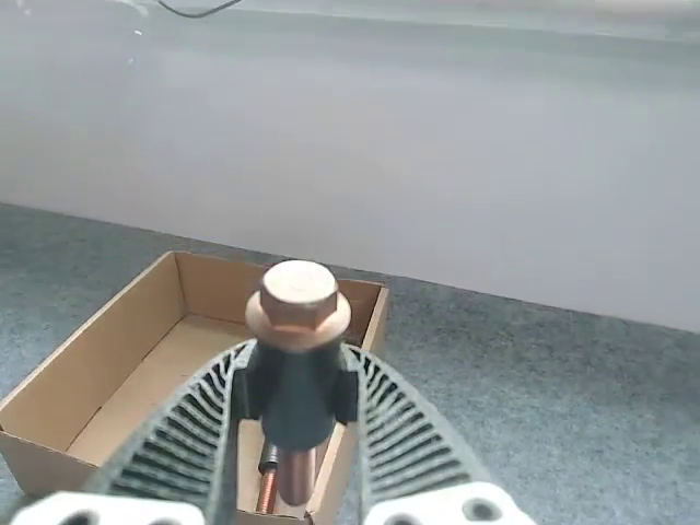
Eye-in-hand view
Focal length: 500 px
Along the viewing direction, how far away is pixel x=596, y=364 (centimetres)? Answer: Depth: 40.1 cm.
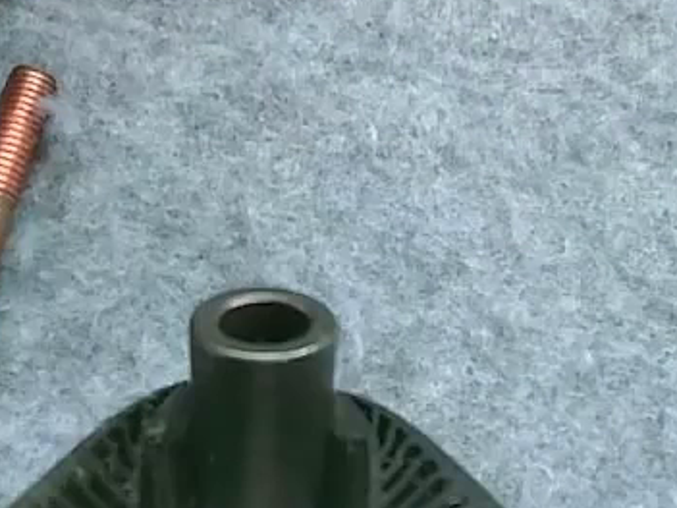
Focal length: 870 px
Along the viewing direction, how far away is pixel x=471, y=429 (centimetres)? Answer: Depth: 17.1 cm.
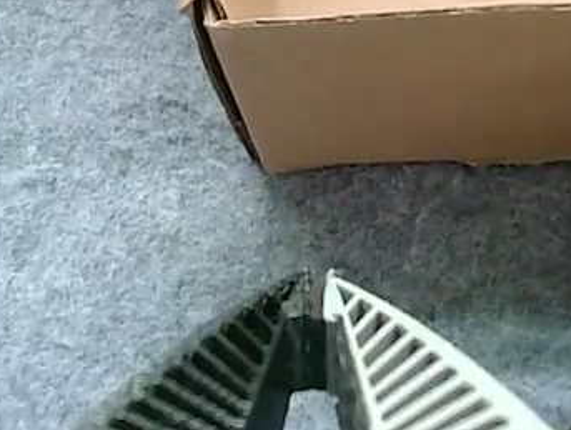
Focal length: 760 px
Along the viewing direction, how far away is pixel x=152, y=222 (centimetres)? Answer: Depth: 16.8 cm.
